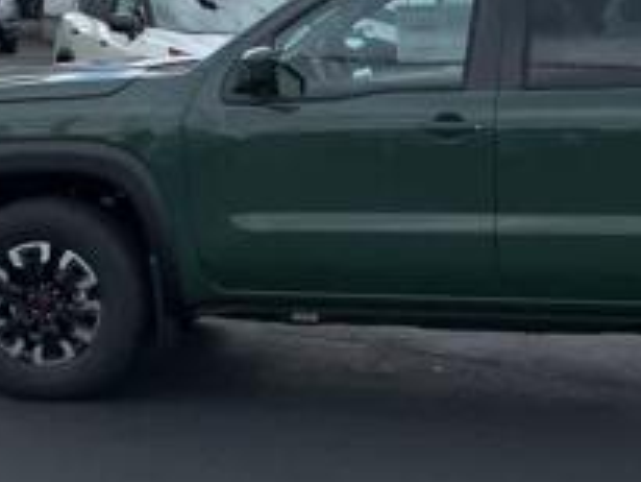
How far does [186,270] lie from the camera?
7.10 meters

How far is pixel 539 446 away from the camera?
6783 mm

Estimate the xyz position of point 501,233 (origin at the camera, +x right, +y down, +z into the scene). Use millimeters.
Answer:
(702, -30, 6767)

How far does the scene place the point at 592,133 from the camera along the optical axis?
667 centimetres

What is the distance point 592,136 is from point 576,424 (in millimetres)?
1237

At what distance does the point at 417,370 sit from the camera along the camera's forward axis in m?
8.03

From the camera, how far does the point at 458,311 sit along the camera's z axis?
6935 mm

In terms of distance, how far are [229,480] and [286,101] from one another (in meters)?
1.57

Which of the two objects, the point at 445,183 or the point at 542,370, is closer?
the point at 445,183

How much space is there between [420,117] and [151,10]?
9637 millimetres

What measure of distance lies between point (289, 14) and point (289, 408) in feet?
5.37

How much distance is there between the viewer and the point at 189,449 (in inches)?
263

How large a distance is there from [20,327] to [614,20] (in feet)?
9.00

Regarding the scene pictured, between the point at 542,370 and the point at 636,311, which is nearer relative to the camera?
the point at 636,311

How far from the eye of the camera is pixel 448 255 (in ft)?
22.3

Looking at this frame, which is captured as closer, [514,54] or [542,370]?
[514,54]

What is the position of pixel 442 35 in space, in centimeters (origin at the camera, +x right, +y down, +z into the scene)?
(48, -81, 692)

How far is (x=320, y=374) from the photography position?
7962mm

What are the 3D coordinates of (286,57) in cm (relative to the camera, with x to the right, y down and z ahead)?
(-14, -74, 704)

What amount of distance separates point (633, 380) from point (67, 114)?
2.81m

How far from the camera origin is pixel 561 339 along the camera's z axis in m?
8.73
